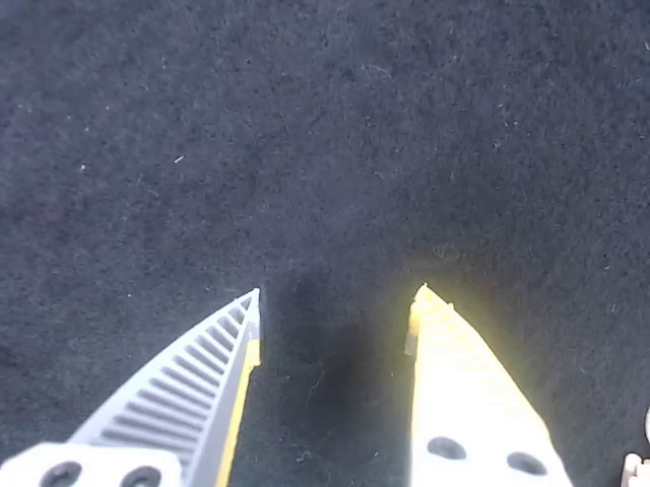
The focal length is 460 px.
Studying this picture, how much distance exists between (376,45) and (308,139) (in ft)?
0.12

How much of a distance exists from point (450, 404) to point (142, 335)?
102 mm

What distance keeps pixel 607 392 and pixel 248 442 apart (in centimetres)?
13.7

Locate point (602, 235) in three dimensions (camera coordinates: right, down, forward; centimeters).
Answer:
(10.4, -0.1, 16.7)

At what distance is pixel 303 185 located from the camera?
14.8 cm

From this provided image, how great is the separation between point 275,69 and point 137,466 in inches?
4.41

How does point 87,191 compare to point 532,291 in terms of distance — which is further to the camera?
point 532,291

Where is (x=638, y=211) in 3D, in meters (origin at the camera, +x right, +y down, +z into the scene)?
(0.117, -0.009, 0.167)

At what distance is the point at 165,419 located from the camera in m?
0.09

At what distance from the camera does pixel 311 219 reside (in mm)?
150

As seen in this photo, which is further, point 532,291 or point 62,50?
point 532,291

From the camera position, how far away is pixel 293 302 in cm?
15.4

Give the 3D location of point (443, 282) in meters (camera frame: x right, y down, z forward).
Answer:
(0.045, 0.016, 0.160)

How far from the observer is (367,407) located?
0.16 metres

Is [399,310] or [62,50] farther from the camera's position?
[399,310]

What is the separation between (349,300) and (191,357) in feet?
0.22

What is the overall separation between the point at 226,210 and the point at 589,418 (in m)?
0.16

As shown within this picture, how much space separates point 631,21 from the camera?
0.512 ft

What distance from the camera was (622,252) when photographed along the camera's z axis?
169 millimetres

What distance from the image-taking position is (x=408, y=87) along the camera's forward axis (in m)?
0.15

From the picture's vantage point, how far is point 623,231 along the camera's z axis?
0.17 meters
